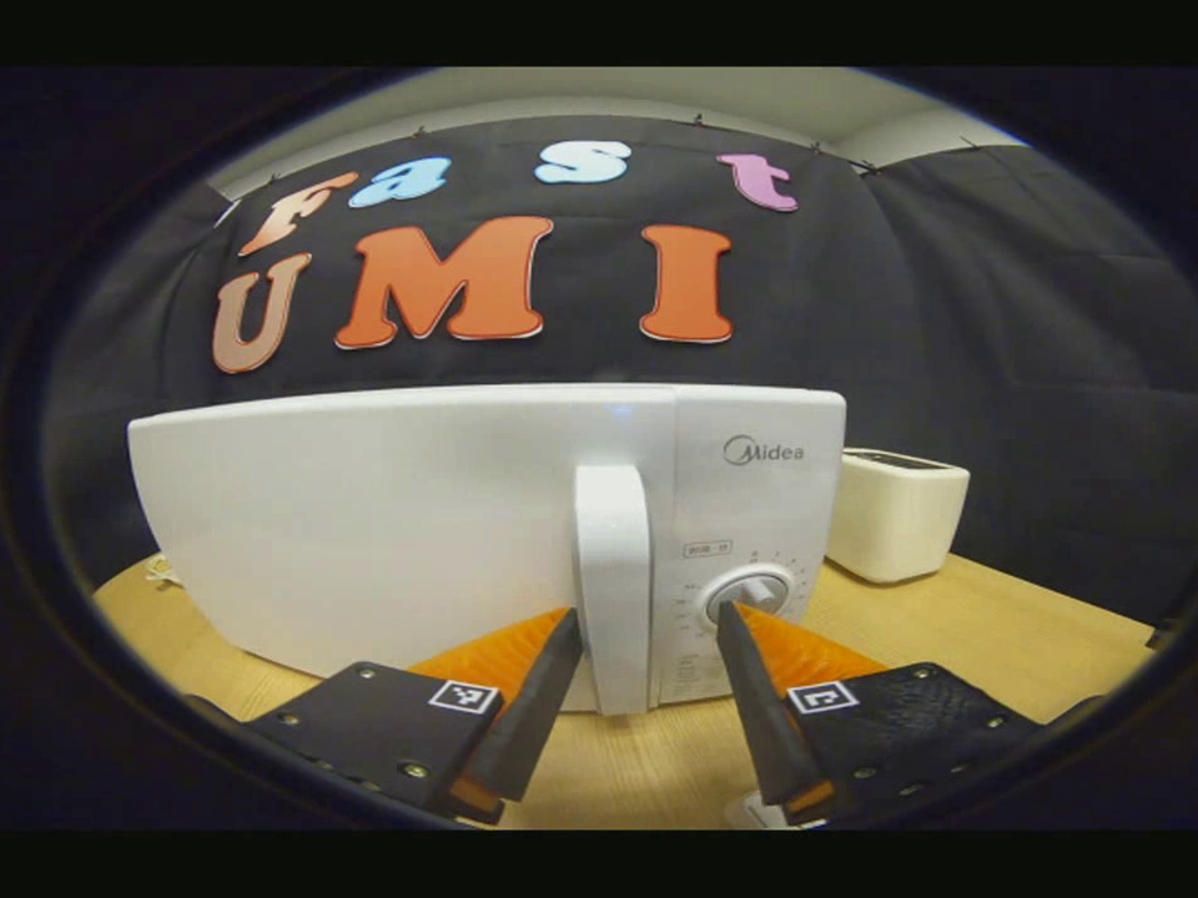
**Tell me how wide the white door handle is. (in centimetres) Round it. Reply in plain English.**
The white door handle: about 2 cm.

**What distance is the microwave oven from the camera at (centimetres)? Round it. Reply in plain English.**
13 cm.

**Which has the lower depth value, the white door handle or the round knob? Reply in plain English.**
The white door handle is closer.

